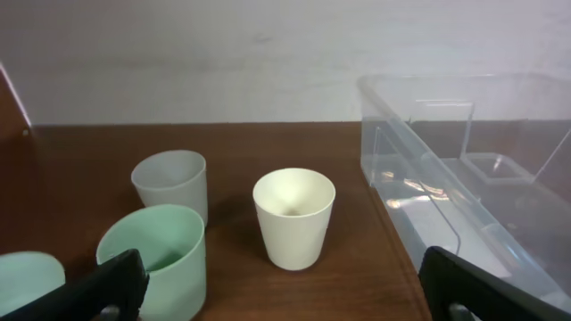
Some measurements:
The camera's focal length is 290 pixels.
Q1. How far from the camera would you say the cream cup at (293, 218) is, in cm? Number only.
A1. 24.2

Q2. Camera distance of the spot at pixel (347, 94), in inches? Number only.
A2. 23.6

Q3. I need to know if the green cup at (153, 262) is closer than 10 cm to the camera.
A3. No

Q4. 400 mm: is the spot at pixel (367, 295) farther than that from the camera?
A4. No

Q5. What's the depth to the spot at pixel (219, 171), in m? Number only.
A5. 0.458

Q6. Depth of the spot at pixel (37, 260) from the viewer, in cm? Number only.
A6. 25.3

